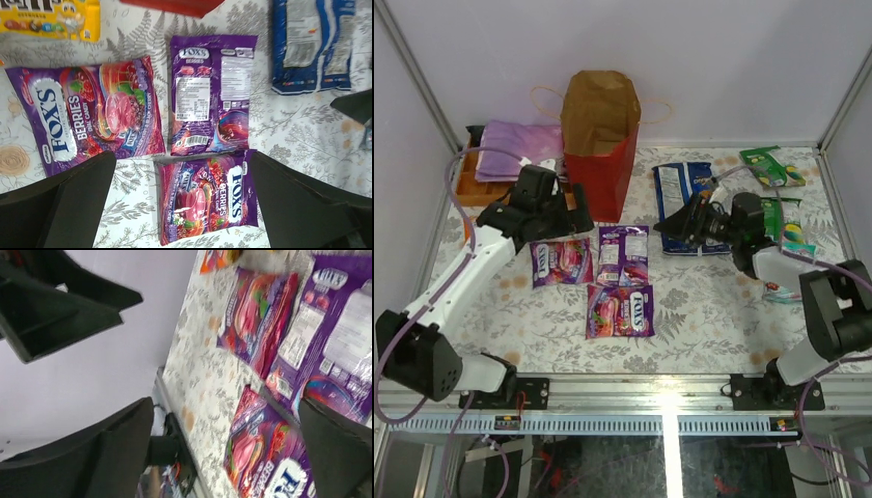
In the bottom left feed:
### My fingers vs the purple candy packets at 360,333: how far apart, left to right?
right 11.0 cm

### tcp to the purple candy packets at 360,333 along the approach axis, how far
9.4 cm

